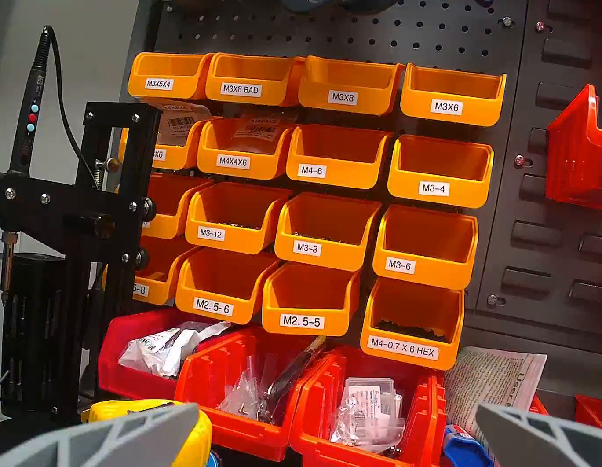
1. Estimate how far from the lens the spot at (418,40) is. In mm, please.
481 millimeters.
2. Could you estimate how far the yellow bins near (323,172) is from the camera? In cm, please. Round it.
42 centimeters.
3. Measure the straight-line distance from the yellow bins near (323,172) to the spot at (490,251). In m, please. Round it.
0.20 meters.
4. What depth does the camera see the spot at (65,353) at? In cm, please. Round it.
46 centimeters.
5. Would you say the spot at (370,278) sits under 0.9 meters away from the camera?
Yes.
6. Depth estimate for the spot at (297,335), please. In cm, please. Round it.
45 centimeters.
